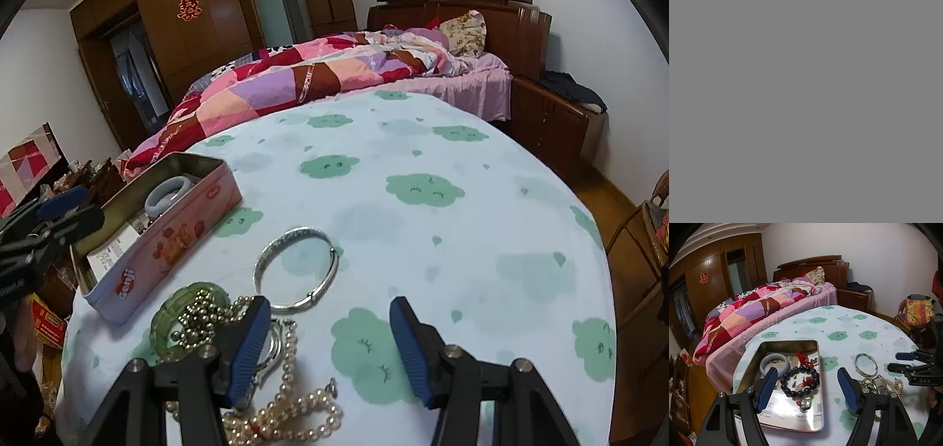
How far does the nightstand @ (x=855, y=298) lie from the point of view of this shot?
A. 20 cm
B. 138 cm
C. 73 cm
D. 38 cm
B
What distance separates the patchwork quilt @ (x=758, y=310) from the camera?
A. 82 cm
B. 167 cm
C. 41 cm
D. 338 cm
A
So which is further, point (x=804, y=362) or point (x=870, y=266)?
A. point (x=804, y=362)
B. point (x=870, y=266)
B
